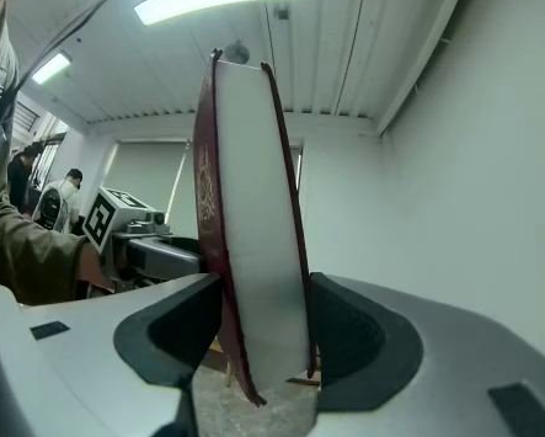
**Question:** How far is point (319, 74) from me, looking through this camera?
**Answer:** 146.4cm

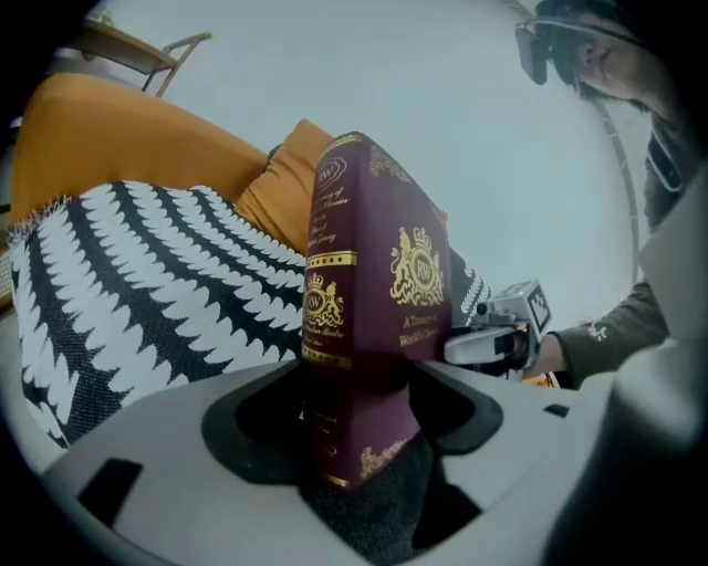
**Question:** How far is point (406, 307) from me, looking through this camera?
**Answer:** 11.5cm

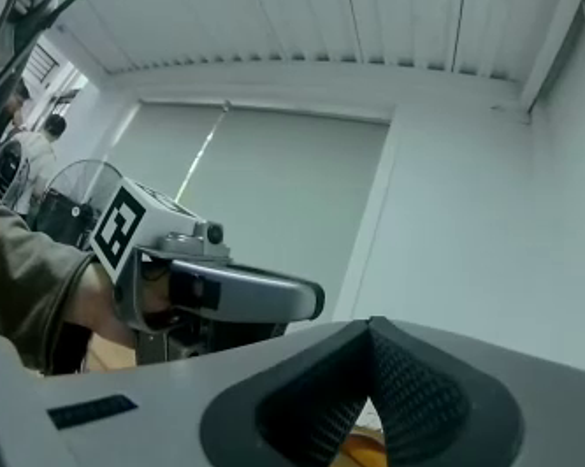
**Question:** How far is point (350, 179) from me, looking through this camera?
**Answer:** 175.4cm

